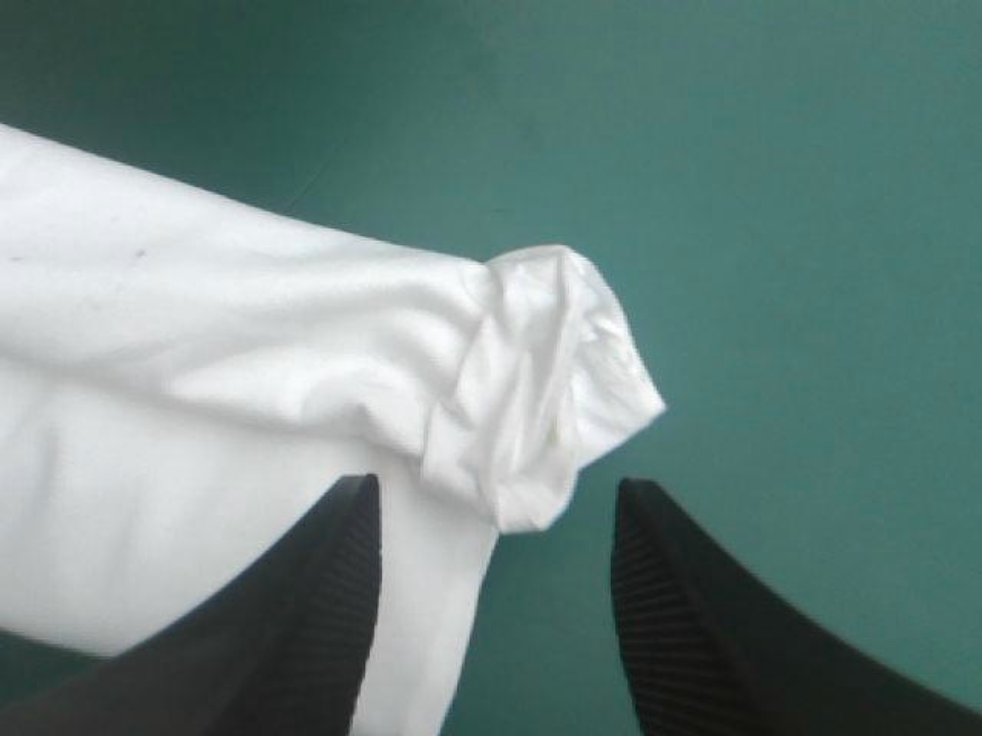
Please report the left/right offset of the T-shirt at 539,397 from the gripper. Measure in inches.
Right 0.4 inches.
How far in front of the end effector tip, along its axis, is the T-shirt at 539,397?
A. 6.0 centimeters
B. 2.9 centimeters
A.
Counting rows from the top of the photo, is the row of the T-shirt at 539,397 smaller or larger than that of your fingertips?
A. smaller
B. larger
A.
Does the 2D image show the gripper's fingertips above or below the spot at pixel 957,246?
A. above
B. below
B.
